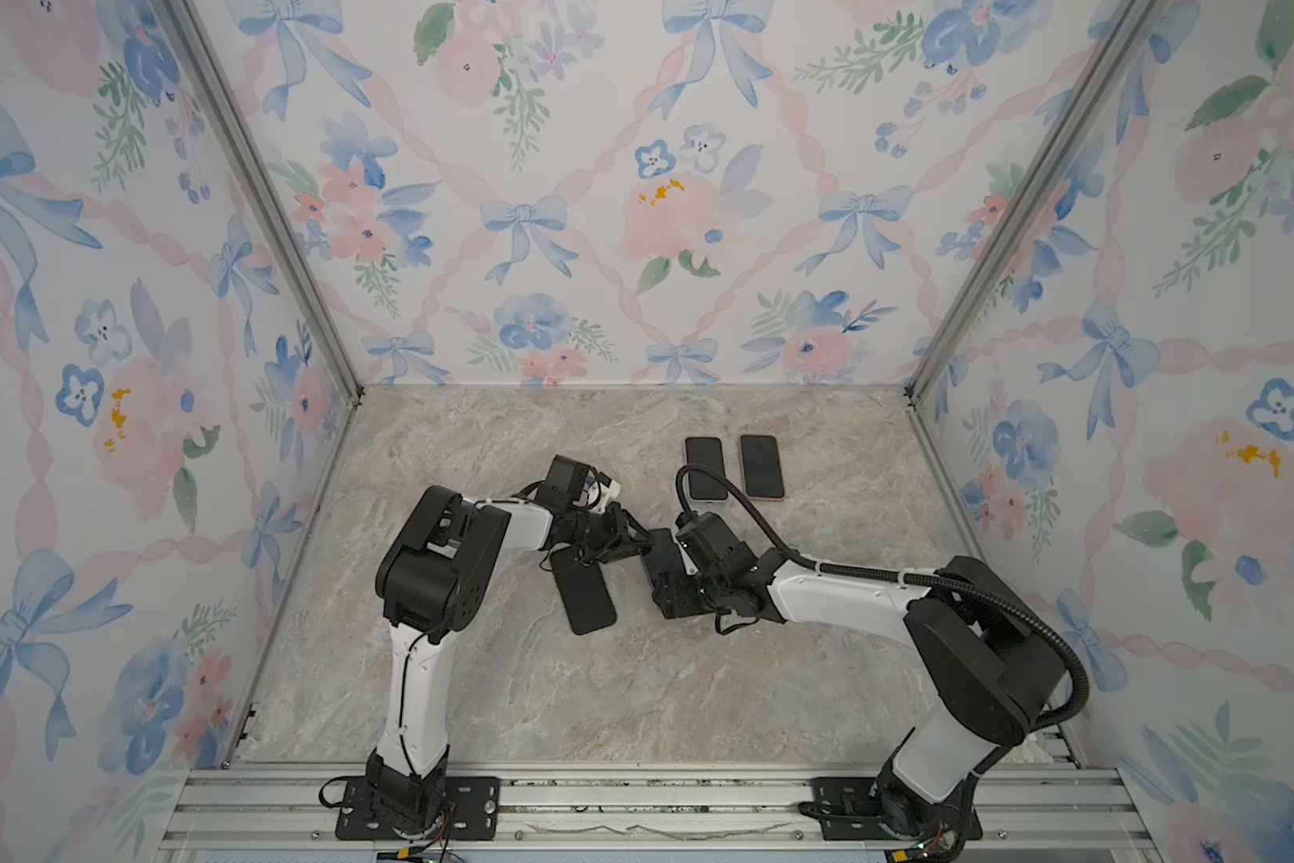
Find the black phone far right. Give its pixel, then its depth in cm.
(762, 478), 108.6 cm
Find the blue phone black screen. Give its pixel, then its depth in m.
(705, 455), 1.122 m
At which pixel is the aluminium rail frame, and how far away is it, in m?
(1097, 809), 0.775 m
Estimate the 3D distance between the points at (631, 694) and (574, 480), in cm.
32.0
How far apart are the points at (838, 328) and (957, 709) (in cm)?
82.1
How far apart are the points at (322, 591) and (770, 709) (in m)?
0.713
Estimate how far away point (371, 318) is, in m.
1.135
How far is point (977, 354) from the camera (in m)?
1.086
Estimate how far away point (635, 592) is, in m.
0.954
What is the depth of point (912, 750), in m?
0.619
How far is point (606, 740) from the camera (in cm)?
81.4
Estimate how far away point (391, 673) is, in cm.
60.8
